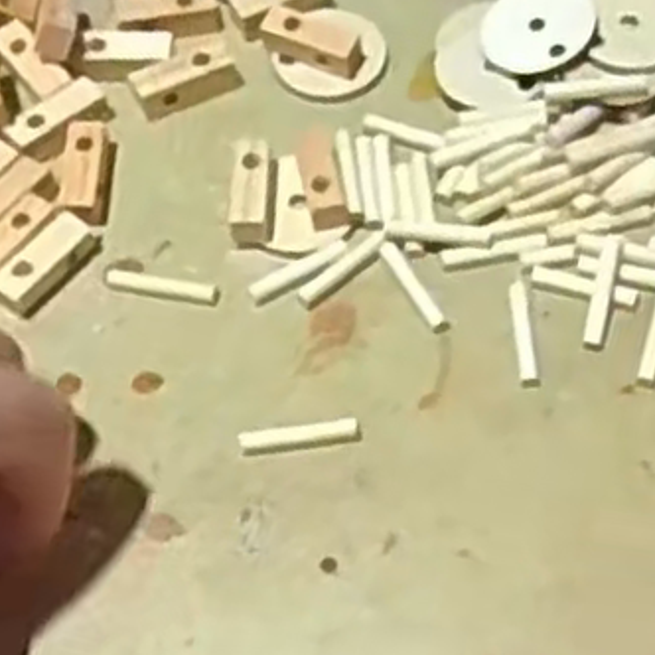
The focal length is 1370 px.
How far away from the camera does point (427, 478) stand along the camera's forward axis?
0.35 metres

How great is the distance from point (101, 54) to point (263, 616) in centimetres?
18.1

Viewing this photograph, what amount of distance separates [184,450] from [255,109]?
0.365 ft

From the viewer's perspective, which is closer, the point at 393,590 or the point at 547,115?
the point at 393,590

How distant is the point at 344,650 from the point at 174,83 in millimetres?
179

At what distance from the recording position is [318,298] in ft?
1.24

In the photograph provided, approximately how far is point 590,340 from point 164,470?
0.12 metres

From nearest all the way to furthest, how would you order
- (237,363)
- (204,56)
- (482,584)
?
1. (482,584)
2. (237,363)
3. (204,56)

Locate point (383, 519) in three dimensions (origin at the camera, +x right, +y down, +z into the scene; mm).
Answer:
(14, 49, 344)

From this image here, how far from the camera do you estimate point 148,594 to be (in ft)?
1.11

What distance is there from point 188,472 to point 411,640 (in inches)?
2.90

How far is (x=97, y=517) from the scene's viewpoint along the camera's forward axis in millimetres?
349

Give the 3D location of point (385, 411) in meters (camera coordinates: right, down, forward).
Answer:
(0.015, 0.022, 0.360)

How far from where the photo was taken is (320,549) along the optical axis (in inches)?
13.45

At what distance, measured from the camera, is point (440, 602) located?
1.086ft

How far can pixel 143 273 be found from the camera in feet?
1.27

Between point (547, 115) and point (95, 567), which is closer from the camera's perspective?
point (95, 567)

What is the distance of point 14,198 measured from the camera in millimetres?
392

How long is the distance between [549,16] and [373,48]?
0.05 meters

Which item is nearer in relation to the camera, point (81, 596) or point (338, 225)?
point (81, 596)

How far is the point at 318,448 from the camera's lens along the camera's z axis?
35.5 centimetres

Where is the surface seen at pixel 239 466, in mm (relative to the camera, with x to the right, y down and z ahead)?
(-23, 36, 354)

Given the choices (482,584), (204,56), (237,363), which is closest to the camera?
(482,584)
